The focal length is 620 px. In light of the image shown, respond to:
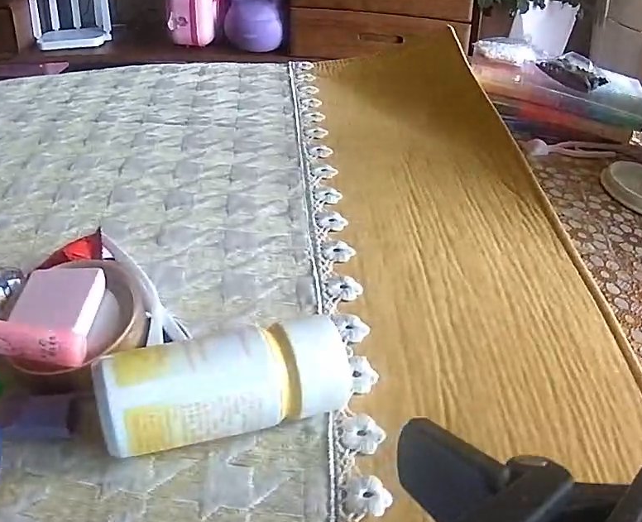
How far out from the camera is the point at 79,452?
248mm

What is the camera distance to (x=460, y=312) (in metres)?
0.350

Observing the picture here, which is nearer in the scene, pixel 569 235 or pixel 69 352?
pixel 69 352

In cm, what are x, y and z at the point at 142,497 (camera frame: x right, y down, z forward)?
(-7.1, 9.9, 23.5)

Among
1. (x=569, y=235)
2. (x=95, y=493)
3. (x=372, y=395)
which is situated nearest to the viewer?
(x=95, y=493)

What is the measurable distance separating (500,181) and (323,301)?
0.216 metres

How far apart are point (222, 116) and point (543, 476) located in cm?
49.8

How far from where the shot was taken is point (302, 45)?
5.360 ft

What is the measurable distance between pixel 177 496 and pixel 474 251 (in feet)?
0.818

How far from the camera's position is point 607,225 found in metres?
0.449

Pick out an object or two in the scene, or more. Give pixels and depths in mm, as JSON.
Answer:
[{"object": "white bottle", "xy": [223, 385], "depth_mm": 240}]

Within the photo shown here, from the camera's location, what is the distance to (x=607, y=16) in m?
1.533

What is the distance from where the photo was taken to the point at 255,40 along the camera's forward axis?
5.361 feet

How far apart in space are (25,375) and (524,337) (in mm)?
264

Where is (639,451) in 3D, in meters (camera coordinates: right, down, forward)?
(0.166, 0.092, 0.273)

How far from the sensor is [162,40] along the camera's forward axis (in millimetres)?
1732

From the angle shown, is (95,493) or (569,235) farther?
(569,235)

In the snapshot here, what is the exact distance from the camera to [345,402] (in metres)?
0.268
